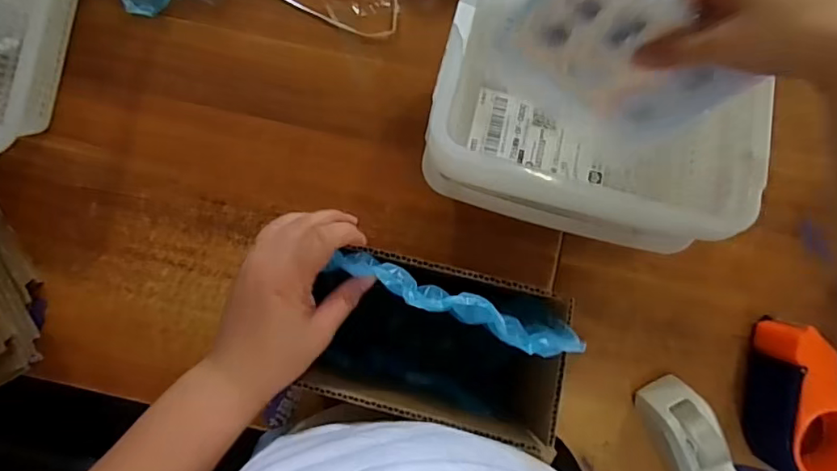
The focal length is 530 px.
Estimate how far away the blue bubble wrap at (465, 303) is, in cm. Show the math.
Edges: (336, 253), (585, 352)
Actual size ≈ 18.3 cm
Size in the image = √((585 − 336)² + (352 − 253)²) = 268 px
Distance from the camera = focal length × actual size / size in the image = 530 × 18.3 / 268 = 36.2 cm
